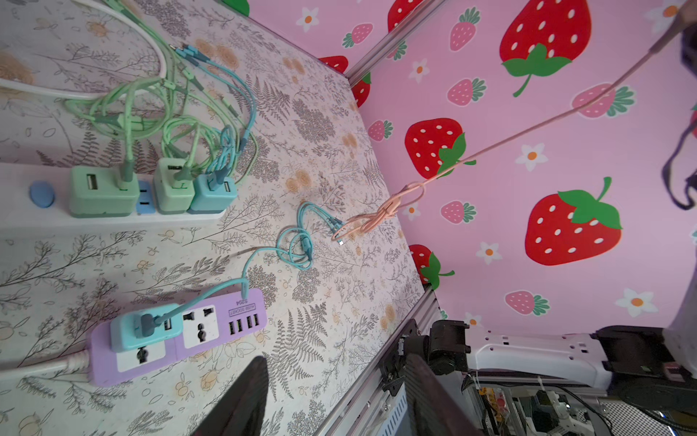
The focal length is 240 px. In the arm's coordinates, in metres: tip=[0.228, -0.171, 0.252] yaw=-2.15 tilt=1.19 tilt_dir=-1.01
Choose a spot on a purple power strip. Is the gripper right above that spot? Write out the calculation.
Purple power strip: at (211, 331)
Spot straight below the gripper: (164, 374)
Offset right in the image ≈ 0.024 m
Offset up in the image ≈ 0.036 m
Image right, in the arm's axes = (cos(yaw), sin(yaw)) = (cos(-2.15), sin(-2.15)) = (-0.547, -0.837)
Image up, in the arm's axes = (-sin(yaw), cos(yaw)) = (0.837, -0.547)
Move = offset right × image right + offset up × image up = 0.024 × (-0.547, -0.837) + 0.036 × (0.837, -0.547) = (0.017, -0.040) m
New position = tip + move = (0.228, -0.171) + (0.017, -0.040) = (0.245, -0.211) m
Distance to move = √(0.017² + (-0.040)²) = 0.043 m
Lined up (within 0.02 m)? 0.043 ≥ 0.02, so no
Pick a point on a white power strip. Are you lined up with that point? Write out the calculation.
White power strip: at (110, 221)
Spot straight below the gripper: (164, 374)
Offset right in the image ≈ -0.088 m
Offset up in the image ≈ 0.113 m
Image right, in the arm's axes = (cos(yaw), sin(yaw)) = (cos(-2.15), sin(-2.15)) = (-0.547, -0.837)
Image up, in the arm's axes = (-sin(yaw), cos(yaw)) = (0.837, -0.547)
Move = offset right × image right + offset up × image up = -0.088 × (-0.547, -0.837) + 0.113 × (0.837, -0.547) = (0.143, 0.012) m
New position = tip + move = (0.228, -0.171) + (0.143, 0.012) = (0.371, -0.159) m
Distance to move = √(0.143² + 0.012²) = 0.144 m
Lined up (within 0.02 m)? 0.144 ≥ 0.02, so no
